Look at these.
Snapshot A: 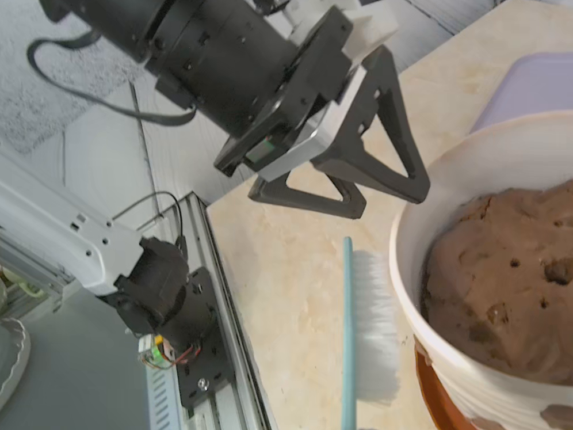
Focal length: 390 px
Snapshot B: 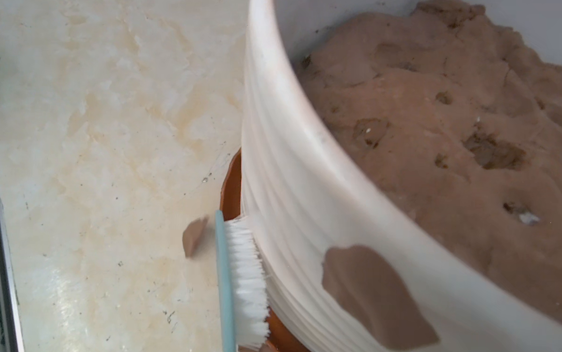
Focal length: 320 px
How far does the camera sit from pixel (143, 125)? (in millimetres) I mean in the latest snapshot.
~270 mm
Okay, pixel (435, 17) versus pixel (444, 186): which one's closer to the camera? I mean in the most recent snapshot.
pixel (444, 186)
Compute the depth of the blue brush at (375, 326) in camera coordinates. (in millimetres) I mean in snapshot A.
~109 mm
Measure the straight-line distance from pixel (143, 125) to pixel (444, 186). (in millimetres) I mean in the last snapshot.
~236 mm
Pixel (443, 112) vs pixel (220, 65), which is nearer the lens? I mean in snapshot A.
pixel (220, 65)
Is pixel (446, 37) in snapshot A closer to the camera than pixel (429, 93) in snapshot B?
no
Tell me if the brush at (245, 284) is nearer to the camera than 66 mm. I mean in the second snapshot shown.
no
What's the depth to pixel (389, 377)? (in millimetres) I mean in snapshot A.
~100 mm
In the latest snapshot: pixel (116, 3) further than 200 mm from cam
yes
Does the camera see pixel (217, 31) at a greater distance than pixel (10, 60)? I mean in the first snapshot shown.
no
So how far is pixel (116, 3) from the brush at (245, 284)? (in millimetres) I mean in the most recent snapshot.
~360 mm
